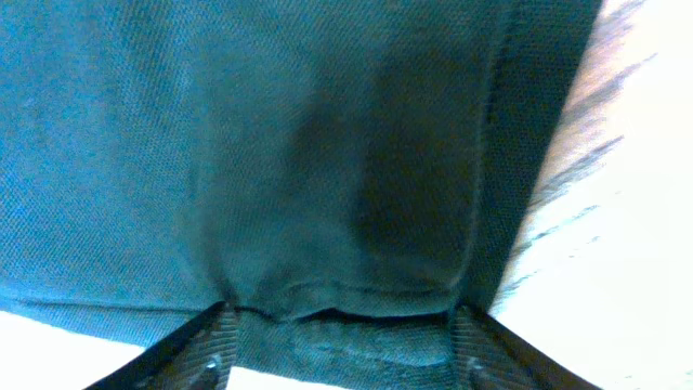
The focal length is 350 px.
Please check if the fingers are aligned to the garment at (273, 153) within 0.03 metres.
Nope.
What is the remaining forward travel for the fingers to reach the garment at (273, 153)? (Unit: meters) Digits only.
0.005
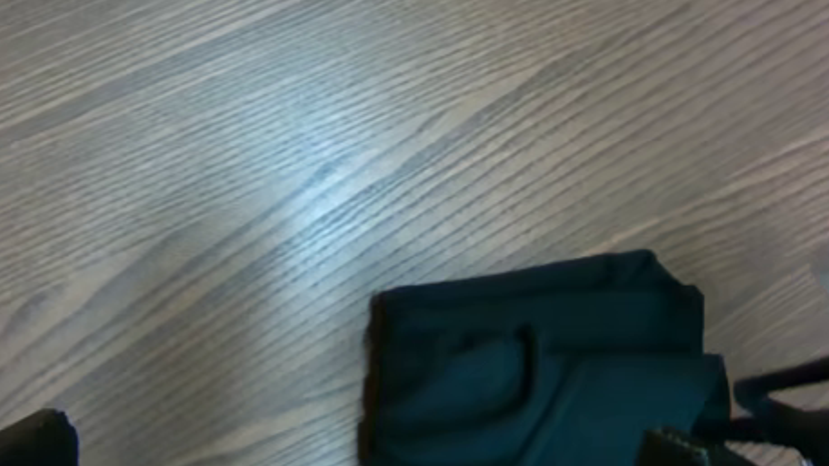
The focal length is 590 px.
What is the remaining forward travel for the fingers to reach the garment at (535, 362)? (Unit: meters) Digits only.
0.203
